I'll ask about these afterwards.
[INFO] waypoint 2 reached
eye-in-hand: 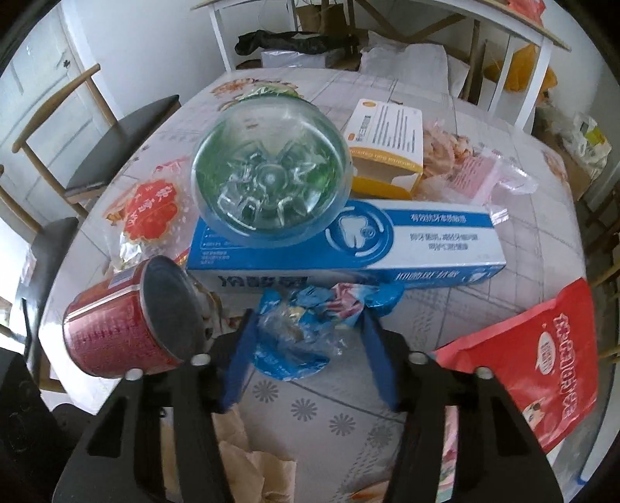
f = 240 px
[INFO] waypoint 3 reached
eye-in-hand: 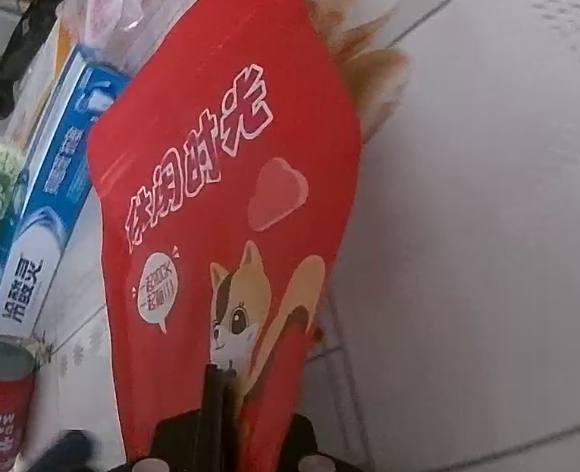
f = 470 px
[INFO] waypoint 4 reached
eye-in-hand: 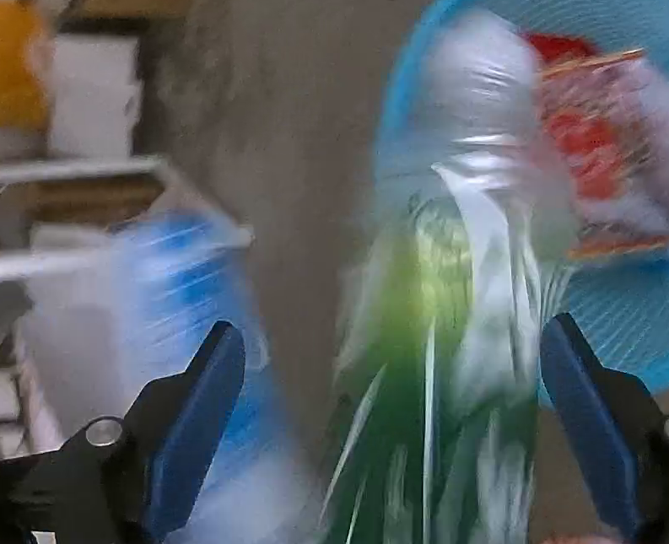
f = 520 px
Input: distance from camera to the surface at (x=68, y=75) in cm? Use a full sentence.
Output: The surface at (x=68, y=75) lies at roughly 132.0 cm from the camera.
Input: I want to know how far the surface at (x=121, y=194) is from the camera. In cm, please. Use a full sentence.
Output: Seen from the camera, the surface at (x=121, y=194) lies at a depth of 144.8 cm.
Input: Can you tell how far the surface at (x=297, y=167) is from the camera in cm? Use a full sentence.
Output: From the viewpoint of this photo, the surface at (x=297, y=167) is 83.3 cm away.
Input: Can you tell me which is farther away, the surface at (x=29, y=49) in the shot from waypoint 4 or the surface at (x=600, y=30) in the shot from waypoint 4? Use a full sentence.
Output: As for the surface at (x=29, y=49) in the shot from waypoint 4 and the surface at (x=600, y=30) in the shot from waypoint 4, the farther away is the surface at (x=29, y=49) in the shot from waypoint 4.
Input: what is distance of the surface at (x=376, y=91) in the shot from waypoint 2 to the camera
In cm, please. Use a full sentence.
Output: The surface at (x=376, y=91) in the shot from waypoint 2 is at a depth of 28.6 cm.
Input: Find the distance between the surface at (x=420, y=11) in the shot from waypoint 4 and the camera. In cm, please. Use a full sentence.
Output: The range from the camera to the surface at (x=420, y=11) in the shot from waypoint 4 is 55.5 cm.
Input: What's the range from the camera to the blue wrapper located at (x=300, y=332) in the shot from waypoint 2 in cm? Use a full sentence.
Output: The camera sees the blue wrapper located at (x=300, y=332) in the shot from waypoint 2 at a depth of 11.3 cm.
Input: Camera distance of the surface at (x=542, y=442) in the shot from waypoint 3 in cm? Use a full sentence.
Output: By my estimate, the surface at (x=542, y=442) in the shot from waypoint 3 is 6.9 cm from the camera.
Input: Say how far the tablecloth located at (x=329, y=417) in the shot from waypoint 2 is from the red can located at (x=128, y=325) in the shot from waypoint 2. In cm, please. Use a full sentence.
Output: The actual distance between the tablecloth located at (x=329, y=417) in the shot from waypoint 2 and the red can located at (x=128, y=325) in the shot from waypoint 2 is close to 12.0 cm.
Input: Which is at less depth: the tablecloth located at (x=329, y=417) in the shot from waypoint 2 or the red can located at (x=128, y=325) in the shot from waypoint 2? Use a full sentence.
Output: Between the tablecloth located at (x=329, y=417) in the shot from waypoint 2 and the red can located at (x=128, y=325) in the shot from waypoint 2, the one that comes first in depth is the red can.
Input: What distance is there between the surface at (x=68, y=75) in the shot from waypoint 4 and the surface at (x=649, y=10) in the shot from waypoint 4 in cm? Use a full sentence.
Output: The surface at (x=68, y=75) in the shot from waypoint 4 and the surface at (x=649, y=10) in the shot from waypoint 4 sit about 153.8 cm from each other.
